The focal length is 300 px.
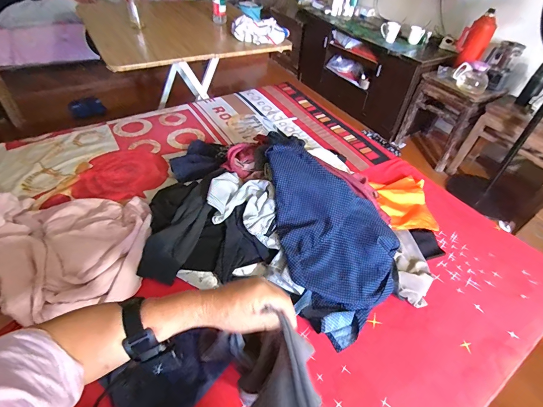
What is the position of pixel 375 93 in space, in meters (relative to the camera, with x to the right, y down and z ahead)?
(0.811, -0.856, 2.336)

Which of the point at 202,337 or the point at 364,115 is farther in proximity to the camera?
the point at 364,115

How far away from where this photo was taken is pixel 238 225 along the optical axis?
834mm

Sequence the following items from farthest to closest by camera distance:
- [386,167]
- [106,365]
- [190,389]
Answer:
[386,167] > [190,389] > [106,365]

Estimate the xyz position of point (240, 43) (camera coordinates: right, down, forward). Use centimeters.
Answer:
(-14.4, -76.3, 145.7)

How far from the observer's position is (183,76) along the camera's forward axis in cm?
187.4

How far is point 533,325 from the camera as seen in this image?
0.766 metres

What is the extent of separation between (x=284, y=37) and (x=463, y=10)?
4.698 feet

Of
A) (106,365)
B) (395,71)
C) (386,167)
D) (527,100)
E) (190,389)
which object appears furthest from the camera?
(395,71)

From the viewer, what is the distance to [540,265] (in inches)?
35.67

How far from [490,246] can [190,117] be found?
1260mm

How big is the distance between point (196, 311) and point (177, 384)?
33.6cm

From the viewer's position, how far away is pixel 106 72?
2.304 m

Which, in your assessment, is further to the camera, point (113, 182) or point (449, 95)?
point (449, 95)

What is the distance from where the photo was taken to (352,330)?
0.717 meters

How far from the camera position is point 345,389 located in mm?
638

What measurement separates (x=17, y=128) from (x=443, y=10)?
9.942 ft

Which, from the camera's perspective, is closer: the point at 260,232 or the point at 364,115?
the point at 260,232

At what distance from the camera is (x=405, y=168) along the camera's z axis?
1.214 meters

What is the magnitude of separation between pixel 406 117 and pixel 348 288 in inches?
69.92

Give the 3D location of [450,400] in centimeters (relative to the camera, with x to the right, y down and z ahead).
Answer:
(38.2, 42.1, 63.4)

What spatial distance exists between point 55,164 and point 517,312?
4.907ft

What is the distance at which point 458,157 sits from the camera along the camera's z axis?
2.017 metres
